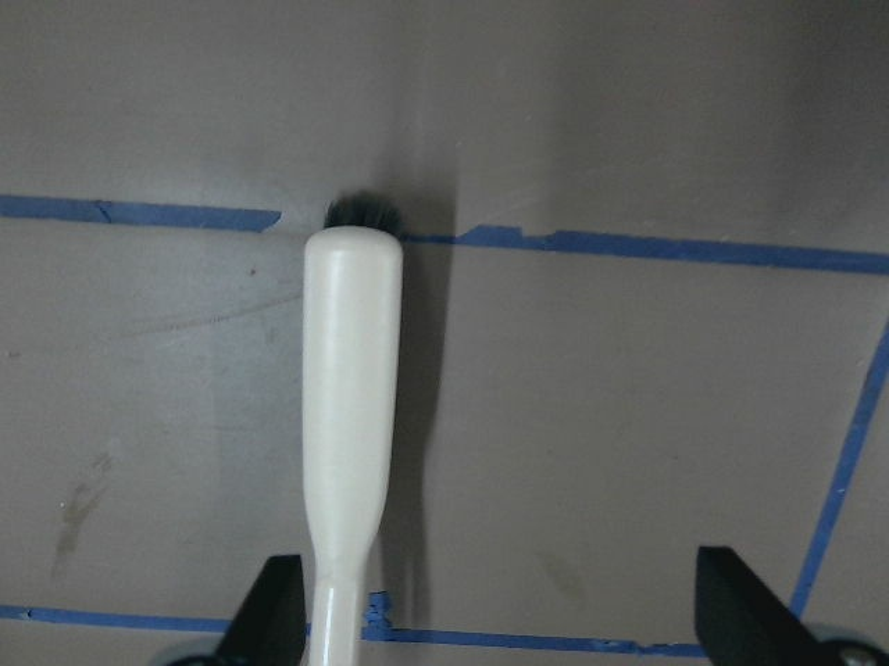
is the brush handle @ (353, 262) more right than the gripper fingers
No
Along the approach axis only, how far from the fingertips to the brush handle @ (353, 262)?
5.3in forward.
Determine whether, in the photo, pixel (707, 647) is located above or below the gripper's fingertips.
Below.
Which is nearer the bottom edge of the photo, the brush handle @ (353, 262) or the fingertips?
The fingertips.
